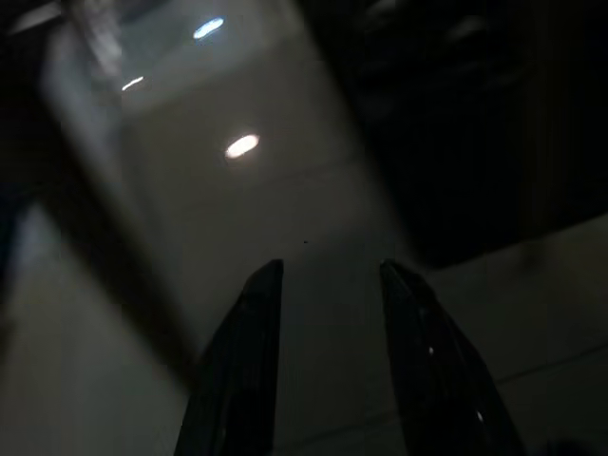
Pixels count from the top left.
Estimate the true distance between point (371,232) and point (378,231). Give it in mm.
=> That's roughly 15 millimeters.
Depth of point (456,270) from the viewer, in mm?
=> About 818 millimeters from the camera.
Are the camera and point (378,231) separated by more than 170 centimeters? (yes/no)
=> no
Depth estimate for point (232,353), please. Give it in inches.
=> Depth: 3.0 inches.
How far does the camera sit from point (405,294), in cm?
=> Its depth is about 9.1 centimeters.
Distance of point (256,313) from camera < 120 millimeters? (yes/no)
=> yes
